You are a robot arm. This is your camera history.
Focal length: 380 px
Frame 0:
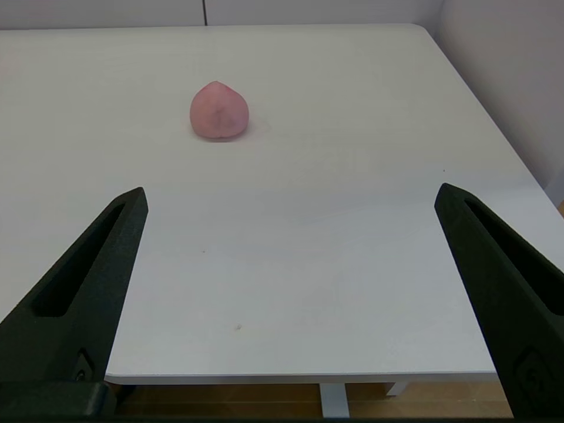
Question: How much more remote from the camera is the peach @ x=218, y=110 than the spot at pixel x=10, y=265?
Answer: From the camera, the peach @ x=218, y=110 is more distant than the spot at pixel x=10, y=265 by 10.6 centimetres.

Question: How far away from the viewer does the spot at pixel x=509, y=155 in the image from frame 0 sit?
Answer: Relative to the camera, the spot at pixel x=509, y=155 in the image from frame 0 sits at a depth of 40.6 centimetres.

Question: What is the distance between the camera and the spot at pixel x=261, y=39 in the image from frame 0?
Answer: The z-distance from the camera to the spot at pixel x=261, y=39 in the image from frame 0 is 60.4 centimetres.

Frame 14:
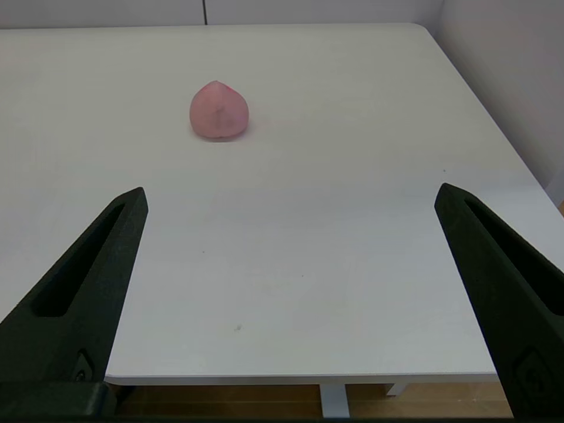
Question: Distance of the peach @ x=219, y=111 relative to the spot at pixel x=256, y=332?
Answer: The 3D distance between the spot at pixel x=256, y=332 and the peach @ x=219, y=111 comes to 23.6 centimetres.

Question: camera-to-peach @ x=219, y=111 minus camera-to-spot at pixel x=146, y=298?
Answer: Compared with the spot at pixel x=146, y=298, the peach @ x=219, y=111 is farther from the lens by 12.1 centimetres.

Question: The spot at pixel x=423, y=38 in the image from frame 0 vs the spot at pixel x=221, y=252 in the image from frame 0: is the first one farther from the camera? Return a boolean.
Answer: true

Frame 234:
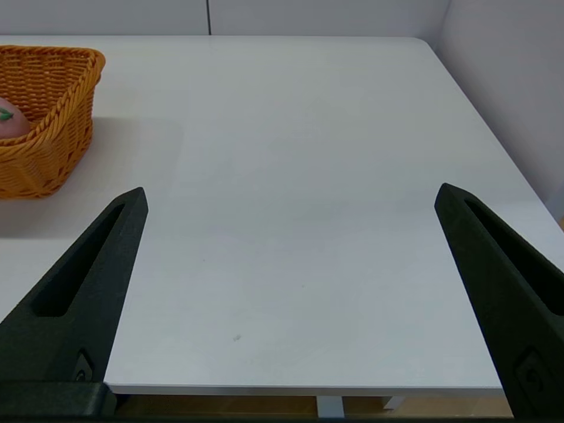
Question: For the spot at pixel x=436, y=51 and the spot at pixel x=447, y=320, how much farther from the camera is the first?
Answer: Seen from the camera, the spot at pixel x=436, y=51 lies further off than the spot at pixel x=447, y=320 by about 38.8 centimetres.

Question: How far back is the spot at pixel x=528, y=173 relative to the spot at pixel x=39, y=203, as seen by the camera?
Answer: Seen from the camera, the spot at pixel x=528, y=173 lies further off than the spot at pixel x=39, y=203 by about 9.8 centimetres.

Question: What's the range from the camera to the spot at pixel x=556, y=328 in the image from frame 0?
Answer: The spot at pixel x=556, y=328 in the image from frame 0 sits 7.6 centimetres from the camera.

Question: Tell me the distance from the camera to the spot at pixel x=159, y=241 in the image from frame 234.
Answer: The spot at pixel x=159, y=241 in the image from frame 234 sits 31.3 centimetres from the camera.

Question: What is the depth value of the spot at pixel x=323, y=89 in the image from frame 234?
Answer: In camera coordinates, the spot at pixel x=323, y=89 in the image from frame 234 has a depth of 51.6 centimetres.

